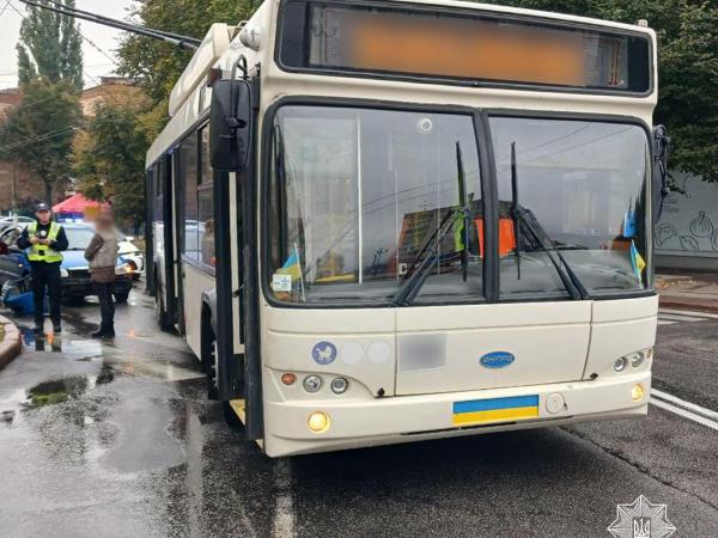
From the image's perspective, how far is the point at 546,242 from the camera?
14.7ft

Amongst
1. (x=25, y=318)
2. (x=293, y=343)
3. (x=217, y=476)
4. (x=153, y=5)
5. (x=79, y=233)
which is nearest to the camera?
(x=293, y=343)

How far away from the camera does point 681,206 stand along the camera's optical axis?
20.4 metres

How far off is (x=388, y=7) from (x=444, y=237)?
135 cm

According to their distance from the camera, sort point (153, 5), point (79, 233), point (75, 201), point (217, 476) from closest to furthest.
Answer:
1. point (217, 476)
2. point (79, 233)
3. point (153, 5)
4. point (75, 201)

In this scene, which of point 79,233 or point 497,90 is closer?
point 497,90

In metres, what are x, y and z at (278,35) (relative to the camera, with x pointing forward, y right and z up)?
(4.07, -0.44, 1.29)

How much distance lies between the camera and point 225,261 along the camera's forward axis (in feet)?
16.0

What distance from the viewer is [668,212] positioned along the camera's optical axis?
2073cm

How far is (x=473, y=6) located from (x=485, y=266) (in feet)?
5.17

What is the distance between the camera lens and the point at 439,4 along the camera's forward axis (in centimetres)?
436

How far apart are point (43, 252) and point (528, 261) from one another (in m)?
8.14

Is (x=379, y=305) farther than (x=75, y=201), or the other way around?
(x=75, y=201)

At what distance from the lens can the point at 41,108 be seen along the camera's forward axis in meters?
53.1

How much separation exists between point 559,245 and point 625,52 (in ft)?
4.61

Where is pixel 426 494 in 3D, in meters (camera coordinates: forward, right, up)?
(4.62, 0.42, -1.41)

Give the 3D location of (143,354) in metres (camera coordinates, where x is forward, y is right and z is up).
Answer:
(9.27, -2.70, -1.07)

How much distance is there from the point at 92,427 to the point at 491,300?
144 inches

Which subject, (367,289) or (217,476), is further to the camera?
(217,476)

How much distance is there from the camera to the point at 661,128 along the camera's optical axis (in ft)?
16.6

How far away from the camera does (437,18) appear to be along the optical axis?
4371 mm

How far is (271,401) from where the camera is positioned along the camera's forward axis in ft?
13.9

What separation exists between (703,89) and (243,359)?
51.7 ft
